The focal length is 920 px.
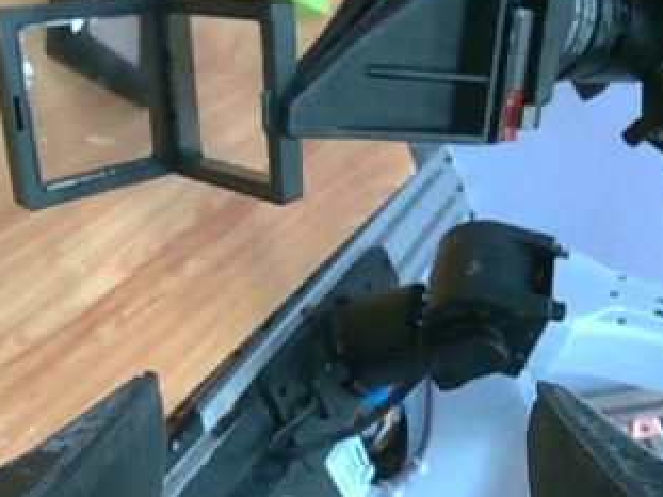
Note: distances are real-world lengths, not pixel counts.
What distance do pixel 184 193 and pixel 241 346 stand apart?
0.314ft

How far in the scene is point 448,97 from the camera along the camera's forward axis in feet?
1.12

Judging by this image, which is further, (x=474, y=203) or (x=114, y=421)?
(x=474, y=203)

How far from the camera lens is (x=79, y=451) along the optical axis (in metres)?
0.11

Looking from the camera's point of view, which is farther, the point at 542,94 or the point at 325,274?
the point at 325,274

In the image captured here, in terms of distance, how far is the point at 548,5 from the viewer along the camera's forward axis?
0.33 metres

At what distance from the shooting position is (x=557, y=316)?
520 mm

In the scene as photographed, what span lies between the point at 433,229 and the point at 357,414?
25.0cm

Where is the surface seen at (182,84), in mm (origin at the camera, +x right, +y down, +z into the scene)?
(-57, -62, 357)

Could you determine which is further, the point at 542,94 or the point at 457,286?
the point at 457,286

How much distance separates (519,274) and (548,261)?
22 mm

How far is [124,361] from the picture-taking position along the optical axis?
449 mm

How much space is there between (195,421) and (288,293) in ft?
0.42

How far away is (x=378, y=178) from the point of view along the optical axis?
0.73m

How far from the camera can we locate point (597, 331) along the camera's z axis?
52.4 cm

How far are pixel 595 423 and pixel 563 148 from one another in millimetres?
745

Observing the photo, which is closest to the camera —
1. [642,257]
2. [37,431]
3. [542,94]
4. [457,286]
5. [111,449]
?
[111,449]

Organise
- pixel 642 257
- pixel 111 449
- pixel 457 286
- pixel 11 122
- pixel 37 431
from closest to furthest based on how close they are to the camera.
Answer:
pixel 111 449 < pixel 11 122 < pixel 37 431 < pixel 457 286 < pixel 642 257

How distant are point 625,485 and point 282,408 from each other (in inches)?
17.67

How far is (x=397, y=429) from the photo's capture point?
25.63 inches

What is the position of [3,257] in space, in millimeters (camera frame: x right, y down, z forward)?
(-142, 4, 402)

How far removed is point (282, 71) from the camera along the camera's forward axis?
0.31m

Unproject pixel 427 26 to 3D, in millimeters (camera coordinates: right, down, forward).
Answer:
(34, -78, 330)
